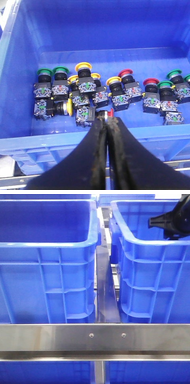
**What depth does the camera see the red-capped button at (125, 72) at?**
Roughly 18 inches

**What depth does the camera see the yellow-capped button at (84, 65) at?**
Roughly 17 inches

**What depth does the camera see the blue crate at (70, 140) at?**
Roughly 9 inches

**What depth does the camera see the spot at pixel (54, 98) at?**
Roughly 17 inches

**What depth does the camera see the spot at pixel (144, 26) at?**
Roughly 19 inches

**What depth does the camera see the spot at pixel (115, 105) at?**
Roughly 17 inches

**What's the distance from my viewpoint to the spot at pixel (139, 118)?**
Roughly 17 inches

